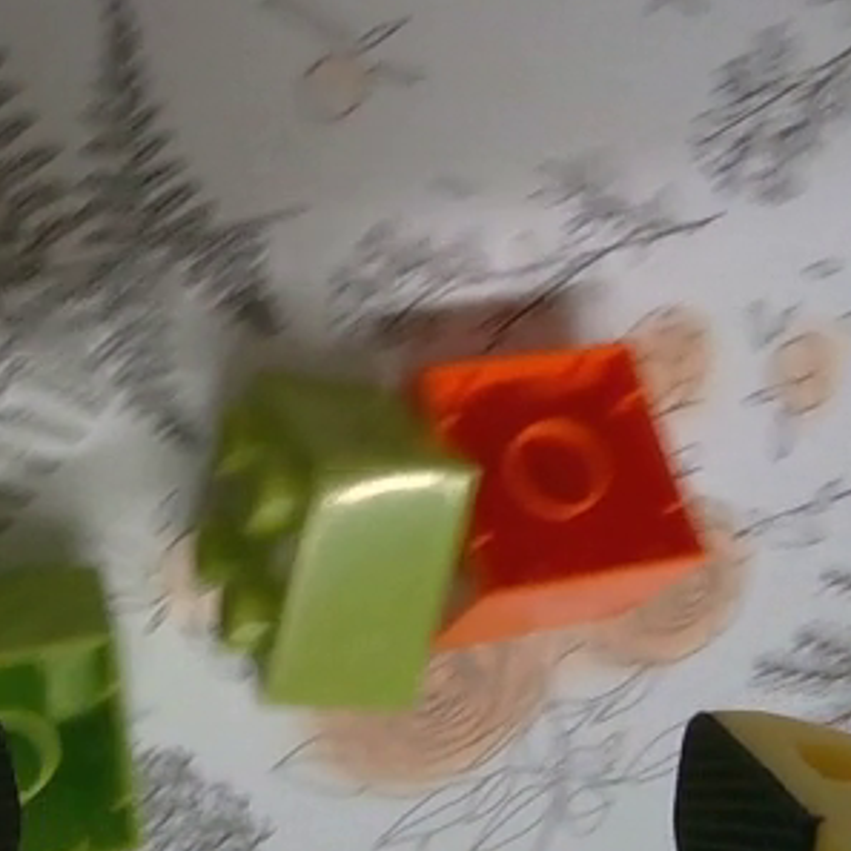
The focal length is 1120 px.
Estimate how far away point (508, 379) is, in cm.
14.9
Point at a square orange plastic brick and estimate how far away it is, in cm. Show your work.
Position in the image: (580, 534)
Edge pixels: (539, 354), (573, 621)
Size in the image = √((573 − 539)² + (621 − 354)²) = 269 px
True size ≈ 3.5 cm
Depth = focal length × true size / size in the image = 1120 × 3.5 / 269 = 14.6 cm
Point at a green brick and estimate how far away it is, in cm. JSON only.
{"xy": [336, 499], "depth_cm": 12.2}
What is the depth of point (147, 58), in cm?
13.4
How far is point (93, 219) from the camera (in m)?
0.138
